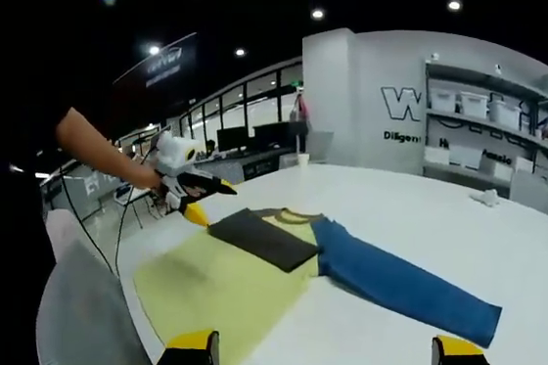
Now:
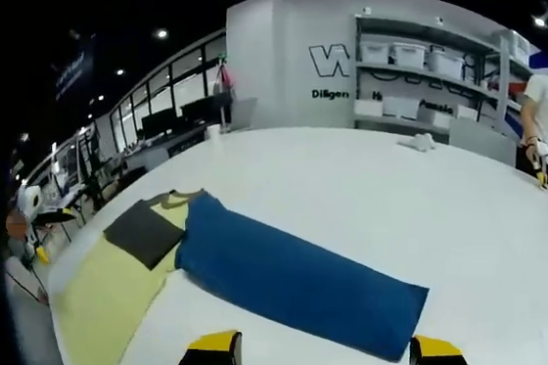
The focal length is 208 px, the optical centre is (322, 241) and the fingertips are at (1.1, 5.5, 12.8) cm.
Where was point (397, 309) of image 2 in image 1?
[482, 320]
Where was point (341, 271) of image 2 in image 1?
[444, 289]
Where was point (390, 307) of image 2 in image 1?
[478, 319]
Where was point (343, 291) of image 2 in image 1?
[449, 303]
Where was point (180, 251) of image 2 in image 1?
[323, 262]
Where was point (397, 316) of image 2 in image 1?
[482, 325]
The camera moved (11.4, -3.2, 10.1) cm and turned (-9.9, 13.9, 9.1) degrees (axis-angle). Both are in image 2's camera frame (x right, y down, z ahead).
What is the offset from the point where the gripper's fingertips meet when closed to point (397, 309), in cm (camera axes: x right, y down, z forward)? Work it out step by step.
Same point in image 1: (482, 320)
Lens distortion: too large to triangulate
Depth ≈ 18.6 cm
Right of the camera ≈ 7.4 cm
Down from the camera ≈ 6.7 cm
Offset = (right, down, depth) - fingertips = (7.4, 6.7, 18.6) - (1.1, 5.5, 12.8) = (6.3, 1.2, 5.8) cm
Would closing now pinch that exact spot? no
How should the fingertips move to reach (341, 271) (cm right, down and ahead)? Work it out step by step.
Same point in image 1: (444, 289)
Lens distortion: too large to triangulate
Depth ≈ 22.7 cm
Right of the camera = (x - centre x) * depth / focal length = (341 - 322) * 22.7 / 208 = 2.1 cm
Down from the camera = (y - centre y) * depth / focal length = (271 - 241) * 22.7 / 208 = 3.3 cm
Offset = (right, down, depth) - fingertips = (2.1, 3.3, 22.7) - (1.1, 5.5, 12.8) = (1.0, -2.2, 9.9) cm
Would closing now pinch that exact spot? no
